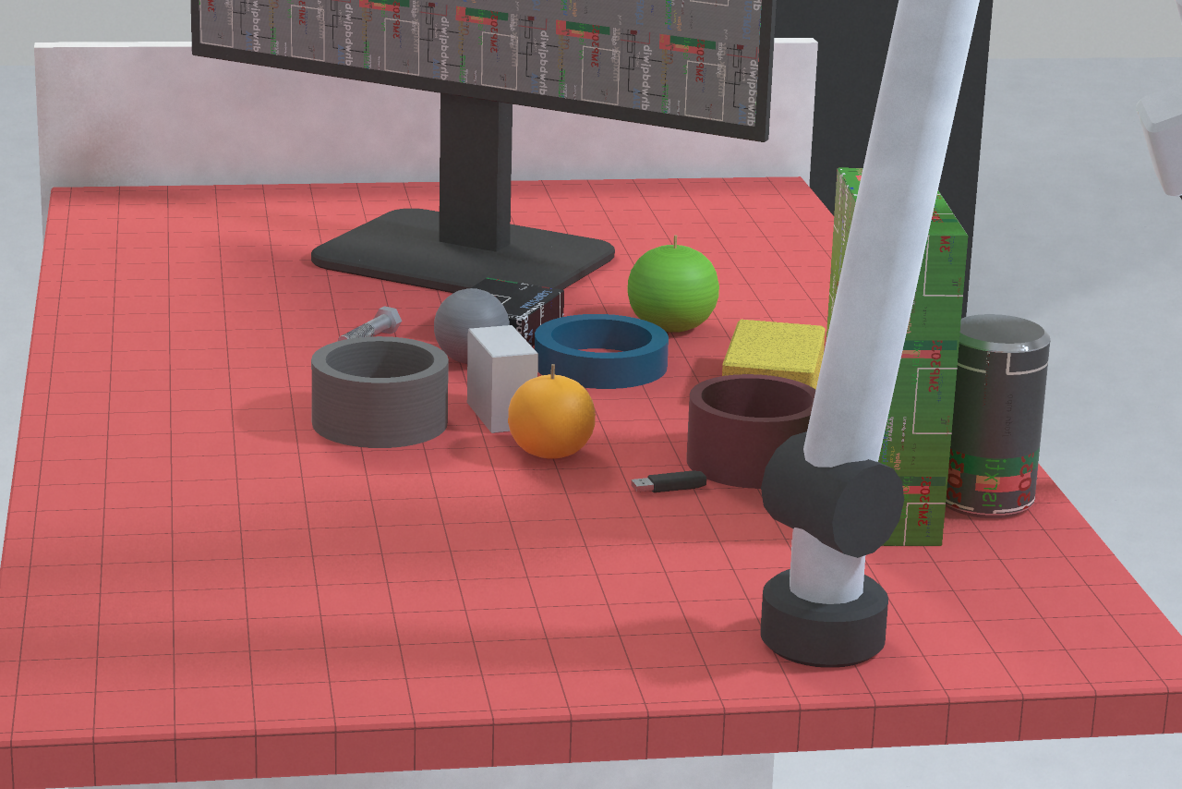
estimated depth of the box near column 497, row 372: 1.81 metres.
depth of the surface at column 379, row 413: 1.79 metres.
distance camera to the can near column 997, row 416: 1.68 metres.
closer to camera (the bolt near column 377, row 325 vs the surface at column 746, row 222): The bolt near column 377, row 325.
